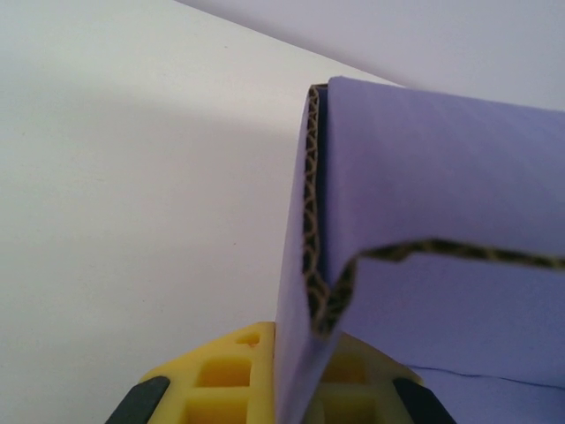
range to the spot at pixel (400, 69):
44.0 centimetres.
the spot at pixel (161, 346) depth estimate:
19.1 centimetres.
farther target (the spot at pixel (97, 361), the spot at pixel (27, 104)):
The spot at pixel (27, 104).
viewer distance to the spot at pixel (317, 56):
41.7 centimetres.
